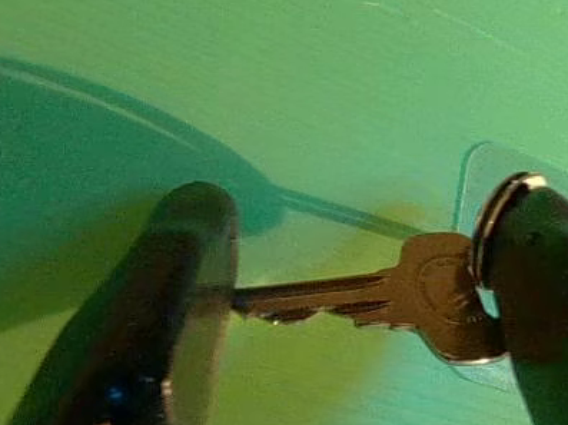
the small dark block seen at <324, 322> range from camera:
Not in view
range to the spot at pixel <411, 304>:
0.10 m
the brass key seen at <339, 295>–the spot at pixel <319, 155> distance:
0.03 m
